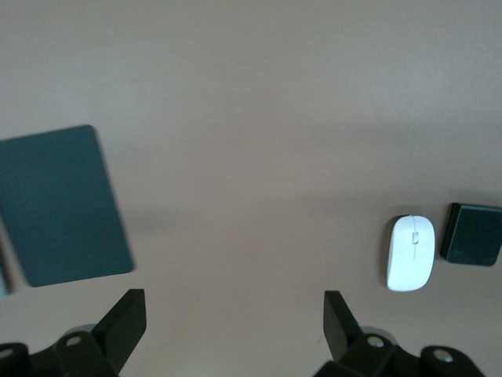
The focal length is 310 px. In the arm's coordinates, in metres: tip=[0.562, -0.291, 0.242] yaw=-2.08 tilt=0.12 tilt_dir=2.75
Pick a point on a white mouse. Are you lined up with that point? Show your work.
White mouse: at (412, 239)
Spot straight below the gripper: (242, 199)
Offset right in the picture: about 0.223 m
Offset up in the picture: about -0.054 m
Picture right, in the arm's axes = (cos(yaw), sin(yaw)) = (cos(-2.08), sin(-2.08)) = (-0.487, -0.873)
Picture up, in the arm's axes = (-sin(yaw), cos(yaw)) = (0.873, -0.487)
Move = offset right * picture right + offset up * picture up = 0.223 * (-0.487, -0.873) + (-0.054) * (0.873, -0.487) = (-0.156, -0.168) m
New position = tip + move = (0.562, -0.291) + (-0.156, -0.168) = (0.406, -0.459) m
Length of the move = sqrt((-0.156)^2 + (-0.168)^2) = 0.229 m
Lined up (within 0.02 m)? 0.229 >= 0.02, so no
